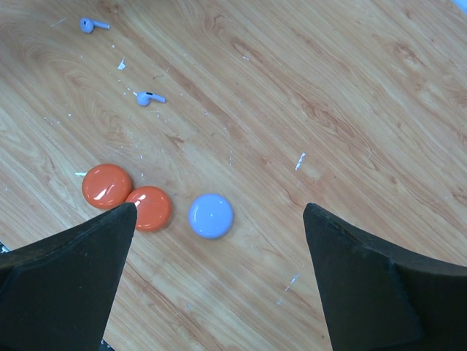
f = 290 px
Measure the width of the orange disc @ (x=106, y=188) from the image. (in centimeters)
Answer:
4.7 cm
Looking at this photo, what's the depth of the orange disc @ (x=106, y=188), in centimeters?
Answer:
29.5 cm
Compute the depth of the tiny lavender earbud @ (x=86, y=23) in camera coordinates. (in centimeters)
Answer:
34.2 cm
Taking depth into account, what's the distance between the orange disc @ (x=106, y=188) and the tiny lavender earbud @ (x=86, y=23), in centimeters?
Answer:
20.8 cm
